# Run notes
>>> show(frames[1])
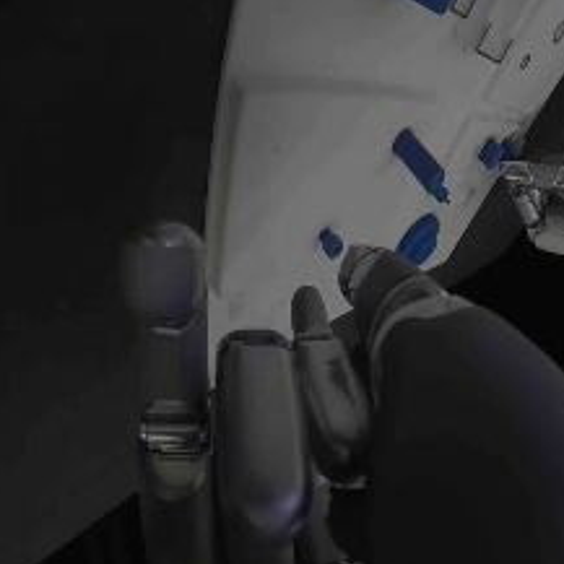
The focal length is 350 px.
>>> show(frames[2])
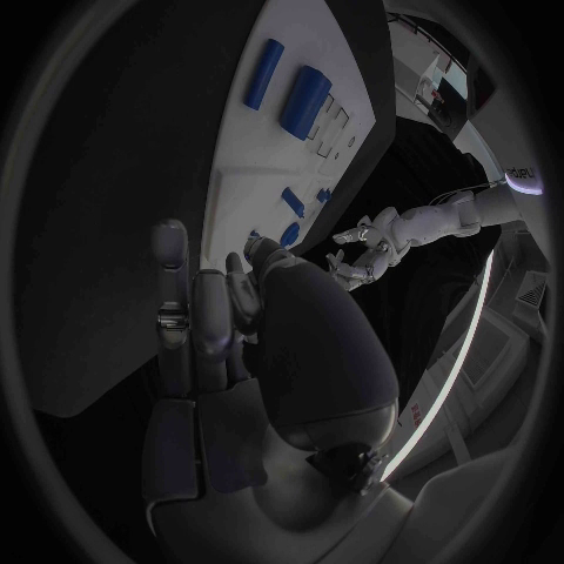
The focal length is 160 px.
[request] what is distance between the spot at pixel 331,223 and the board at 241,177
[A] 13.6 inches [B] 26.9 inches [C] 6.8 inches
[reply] [B] 26.9 inches
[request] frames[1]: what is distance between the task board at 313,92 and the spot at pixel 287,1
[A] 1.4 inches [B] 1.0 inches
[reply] [A] 1.4 inches
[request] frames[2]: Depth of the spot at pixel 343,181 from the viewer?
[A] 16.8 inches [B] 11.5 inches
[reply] [A] 16.8 inches
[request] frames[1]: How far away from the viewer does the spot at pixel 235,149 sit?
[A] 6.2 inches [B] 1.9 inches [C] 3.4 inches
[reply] [A] 6.2 inches
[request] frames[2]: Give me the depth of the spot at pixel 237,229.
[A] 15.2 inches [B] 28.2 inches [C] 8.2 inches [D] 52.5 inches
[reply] [C] 8.2 inches
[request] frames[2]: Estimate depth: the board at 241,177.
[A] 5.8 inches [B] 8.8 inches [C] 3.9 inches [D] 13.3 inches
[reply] [A] 5.8 inches
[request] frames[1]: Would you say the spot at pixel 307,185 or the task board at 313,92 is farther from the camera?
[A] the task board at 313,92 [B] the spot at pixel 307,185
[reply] [B] the spot at pixel 307,185
